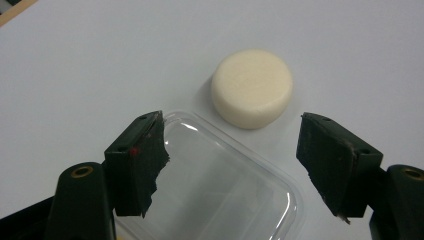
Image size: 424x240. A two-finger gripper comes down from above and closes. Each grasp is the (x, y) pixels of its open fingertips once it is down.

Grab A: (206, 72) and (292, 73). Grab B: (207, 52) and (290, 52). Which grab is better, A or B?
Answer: A

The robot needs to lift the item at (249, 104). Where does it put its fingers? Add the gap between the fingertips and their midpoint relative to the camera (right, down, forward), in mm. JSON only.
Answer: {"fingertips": [[202, 85], [298, 106]], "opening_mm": 87, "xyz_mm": [33, -22, 195]}

